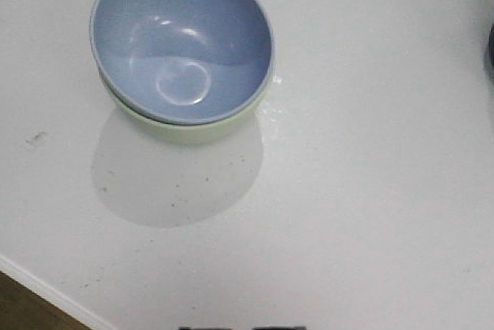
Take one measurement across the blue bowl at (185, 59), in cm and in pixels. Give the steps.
Physical size ~ 13.0 cm
Edge pixels: (95, 58), (272, 58)
Size in pixels = 272 - 95 = 177 px
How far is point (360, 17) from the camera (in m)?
0.489
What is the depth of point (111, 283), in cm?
37.4
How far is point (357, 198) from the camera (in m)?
0.413
